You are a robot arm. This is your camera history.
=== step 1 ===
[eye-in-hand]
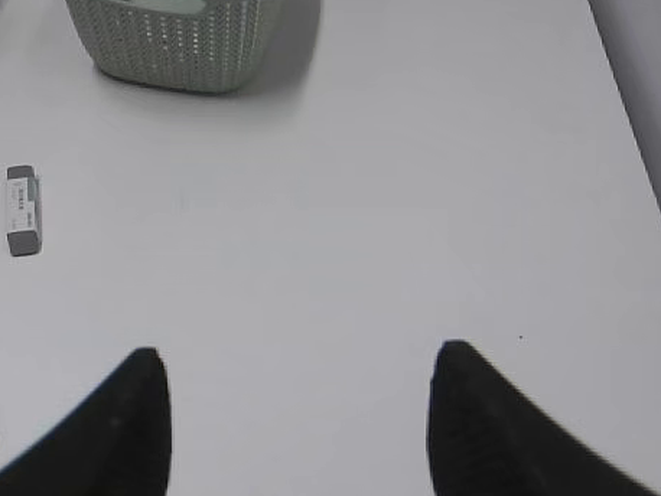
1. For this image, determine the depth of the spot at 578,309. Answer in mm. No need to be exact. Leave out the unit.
423
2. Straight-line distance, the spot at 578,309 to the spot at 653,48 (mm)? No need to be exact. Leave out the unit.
258
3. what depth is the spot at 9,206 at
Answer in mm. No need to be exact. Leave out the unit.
411
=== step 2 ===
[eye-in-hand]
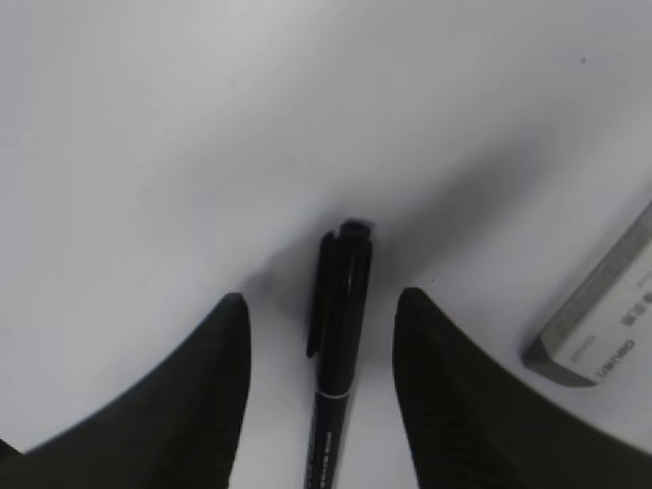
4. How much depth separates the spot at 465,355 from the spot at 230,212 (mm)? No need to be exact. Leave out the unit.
38
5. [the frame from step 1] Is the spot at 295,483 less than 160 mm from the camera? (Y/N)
N
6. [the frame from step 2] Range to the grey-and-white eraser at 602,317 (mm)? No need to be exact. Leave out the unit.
117
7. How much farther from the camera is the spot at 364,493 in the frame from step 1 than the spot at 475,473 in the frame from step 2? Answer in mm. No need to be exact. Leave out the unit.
270
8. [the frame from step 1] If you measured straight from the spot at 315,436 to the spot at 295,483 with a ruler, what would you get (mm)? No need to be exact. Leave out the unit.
26
